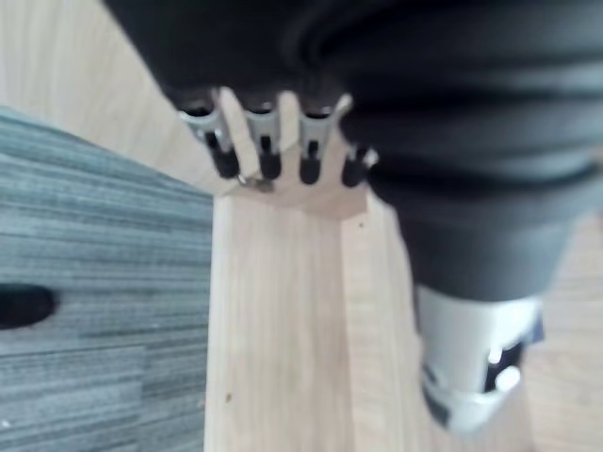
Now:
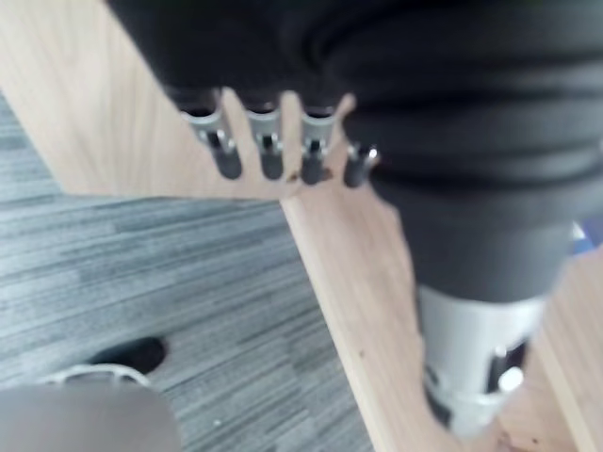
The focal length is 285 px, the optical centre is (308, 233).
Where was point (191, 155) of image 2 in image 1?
[101, 90]
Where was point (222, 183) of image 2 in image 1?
[143, 145]
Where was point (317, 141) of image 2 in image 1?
on the gripper
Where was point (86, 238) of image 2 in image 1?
out of view
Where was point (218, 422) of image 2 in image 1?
[6, 423]
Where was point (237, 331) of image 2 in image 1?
[88, 321]
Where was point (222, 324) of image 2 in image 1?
[72, 306]
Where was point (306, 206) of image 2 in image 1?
[237, 212]
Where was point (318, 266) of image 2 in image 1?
[222, 281]
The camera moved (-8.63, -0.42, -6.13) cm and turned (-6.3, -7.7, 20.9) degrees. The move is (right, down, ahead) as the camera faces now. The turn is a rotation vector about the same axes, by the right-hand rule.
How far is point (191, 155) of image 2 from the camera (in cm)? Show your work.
Match in image 1: (101, 90)
Lens distortion: small
With the camera's turn undone = (101, 90) rotated by (6.3, 7.7, -20.9) degrees = (107, 140)
Shift in x = 107 - 191 = -84 px
Pixels from centre = 107 - 308 = -201 px
Depth = (focal length * move right - pixels from centre * move ahead) / shift = (285 * (-8.63) - (-201) * (-6.13)) / (-84) = (-2459.55 - 1232.13) / (-84) = -3691.68 / (-84) = 43.9 cm
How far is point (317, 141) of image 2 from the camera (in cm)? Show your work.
Match in image 1: it moves with the camera, so can't triangulate
Estimated depth: about 13.0 cm
